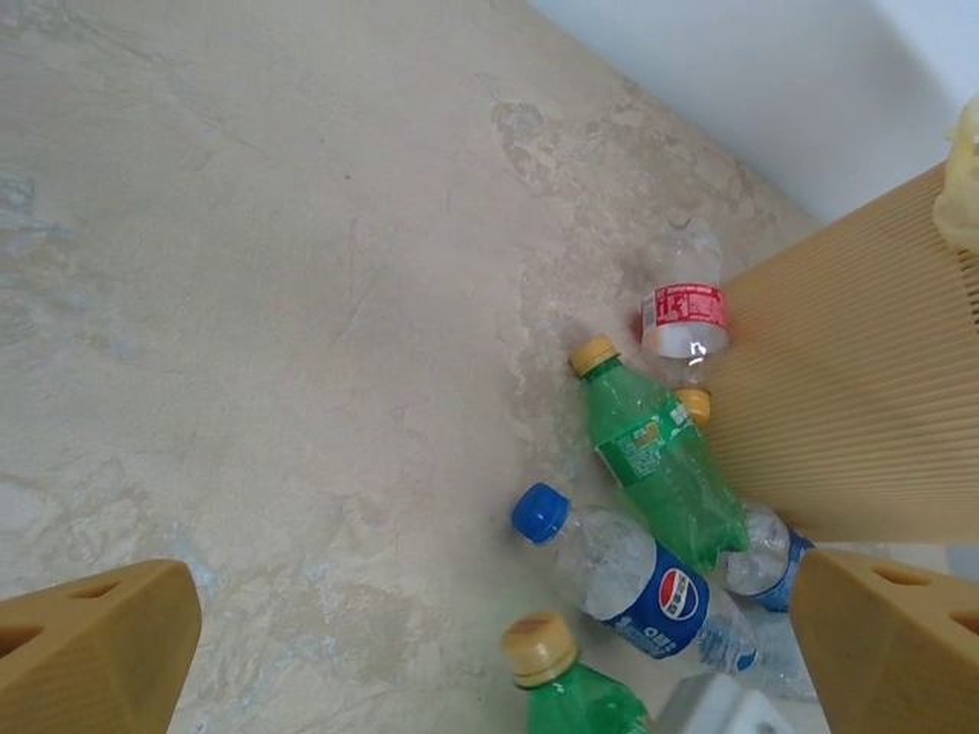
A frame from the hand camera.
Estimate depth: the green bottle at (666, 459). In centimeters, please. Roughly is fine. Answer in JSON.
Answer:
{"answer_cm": 37}
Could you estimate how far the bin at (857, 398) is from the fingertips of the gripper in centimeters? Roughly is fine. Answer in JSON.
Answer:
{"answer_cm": 34}
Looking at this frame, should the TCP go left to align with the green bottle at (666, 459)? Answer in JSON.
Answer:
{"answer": false}
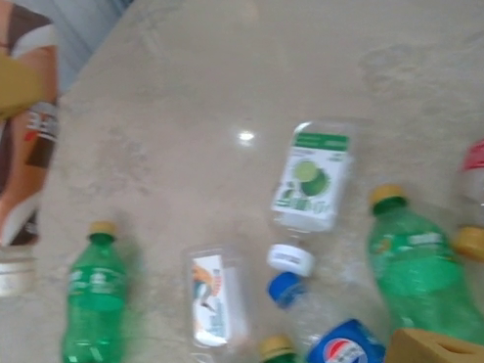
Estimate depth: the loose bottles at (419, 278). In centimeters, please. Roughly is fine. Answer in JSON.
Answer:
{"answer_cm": 29}
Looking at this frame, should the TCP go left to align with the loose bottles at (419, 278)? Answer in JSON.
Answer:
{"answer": false}
